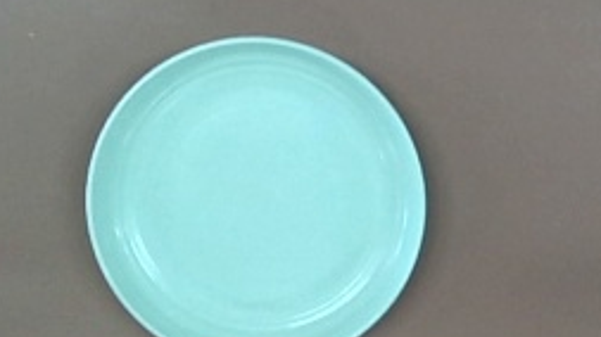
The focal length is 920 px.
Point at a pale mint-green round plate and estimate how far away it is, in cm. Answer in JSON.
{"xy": [255, 207], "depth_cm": 56.3}
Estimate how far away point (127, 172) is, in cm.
55.0
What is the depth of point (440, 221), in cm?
57.4
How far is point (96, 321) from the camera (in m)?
0.575
